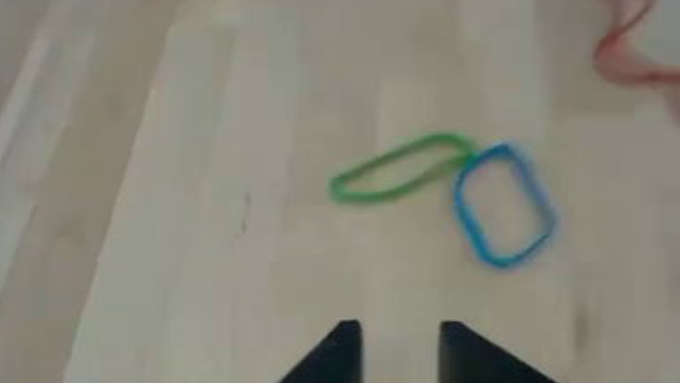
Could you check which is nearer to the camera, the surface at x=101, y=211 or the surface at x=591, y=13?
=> The surface at x=101, y=211
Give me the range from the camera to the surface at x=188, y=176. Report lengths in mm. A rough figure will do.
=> 315 millimetres
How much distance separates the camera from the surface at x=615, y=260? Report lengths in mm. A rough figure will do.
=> 268 millimetres
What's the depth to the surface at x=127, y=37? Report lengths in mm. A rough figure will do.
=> 380 millimetres
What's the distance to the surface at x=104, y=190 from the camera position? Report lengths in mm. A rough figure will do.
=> 314 millimetres
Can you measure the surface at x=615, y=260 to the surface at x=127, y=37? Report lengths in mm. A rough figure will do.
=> 321 millimetres
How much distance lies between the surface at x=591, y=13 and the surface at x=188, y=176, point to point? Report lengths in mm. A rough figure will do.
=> 259 millimetres
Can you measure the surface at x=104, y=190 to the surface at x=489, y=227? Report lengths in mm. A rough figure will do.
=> 208 millimetres
